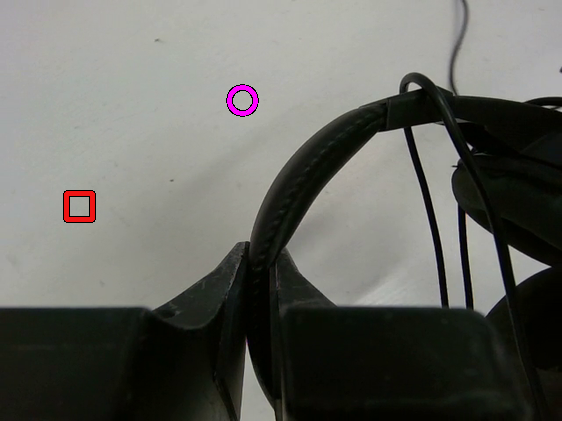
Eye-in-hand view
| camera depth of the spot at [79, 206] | 13.7 inches. |
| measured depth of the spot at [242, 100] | 14.1 inches. |
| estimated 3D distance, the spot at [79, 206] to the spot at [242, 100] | 7.9 inches. |
